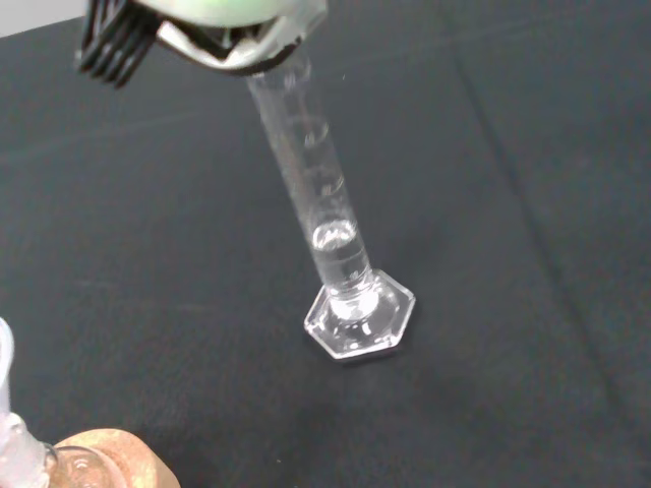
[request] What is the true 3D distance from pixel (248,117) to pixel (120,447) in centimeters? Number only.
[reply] 33.1
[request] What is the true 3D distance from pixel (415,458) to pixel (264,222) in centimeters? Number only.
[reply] 20.6
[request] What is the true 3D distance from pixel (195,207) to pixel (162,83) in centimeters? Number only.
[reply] 22.8
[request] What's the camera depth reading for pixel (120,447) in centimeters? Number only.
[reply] 28.8
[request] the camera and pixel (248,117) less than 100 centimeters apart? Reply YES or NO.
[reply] YES.
